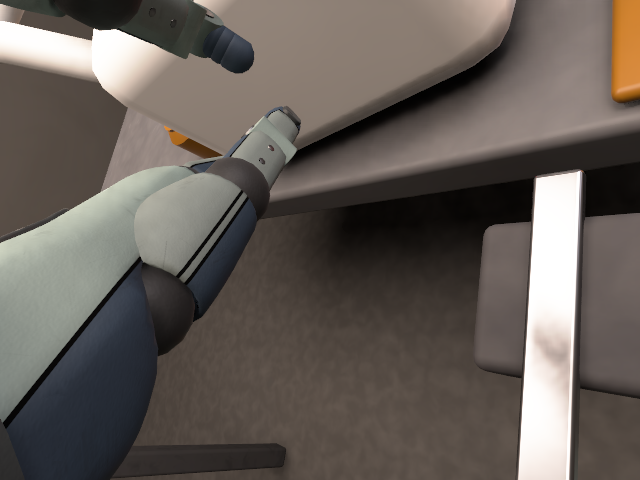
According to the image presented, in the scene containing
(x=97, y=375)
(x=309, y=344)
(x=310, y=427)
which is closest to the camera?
(x=97, y=375)

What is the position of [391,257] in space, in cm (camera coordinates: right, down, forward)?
(21.8, 5.3, 130.0)

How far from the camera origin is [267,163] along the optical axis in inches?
4.56

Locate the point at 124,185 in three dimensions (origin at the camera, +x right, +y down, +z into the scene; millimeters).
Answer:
(-45, -13, 98)

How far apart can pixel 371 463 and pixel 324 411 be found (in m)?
0.219

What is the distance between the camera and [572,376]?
20.6 centimetres

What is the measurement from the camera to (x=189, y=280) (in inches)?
3.19

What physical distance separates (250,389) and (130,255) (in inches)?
63.79

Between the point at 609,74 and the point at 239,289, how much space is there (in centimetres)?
166.7

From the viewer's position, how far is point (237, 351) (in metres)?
1.710

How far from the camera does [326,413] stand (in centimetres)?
129.7

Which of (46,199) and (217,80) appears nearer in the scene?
(217,80)

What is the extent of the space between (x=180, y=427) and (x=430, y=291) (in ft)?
4.281

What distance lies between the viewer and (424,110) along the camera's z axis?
1.316ft

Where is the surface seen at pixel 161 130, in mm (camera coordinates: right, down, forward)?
(-346, -239, 932)

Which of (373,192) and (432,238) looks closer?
(373,192)

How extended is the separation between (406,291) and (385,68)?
945mm

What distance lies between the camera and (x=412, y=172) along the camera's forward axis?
396mm

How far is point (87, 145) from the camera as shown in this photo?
7.558 ft

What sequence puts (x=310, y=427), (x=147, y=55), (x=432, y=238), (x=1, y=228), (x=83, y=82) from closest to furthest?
(x=147, y=55), (x=432, y=238), (x=310, y=427), (x=1, y=228), (x=83, y=82)

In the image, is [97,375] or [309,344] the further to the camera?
[309,344]

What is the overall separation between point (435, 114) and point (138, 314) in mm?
371

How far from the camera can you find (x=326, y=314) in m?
1.422
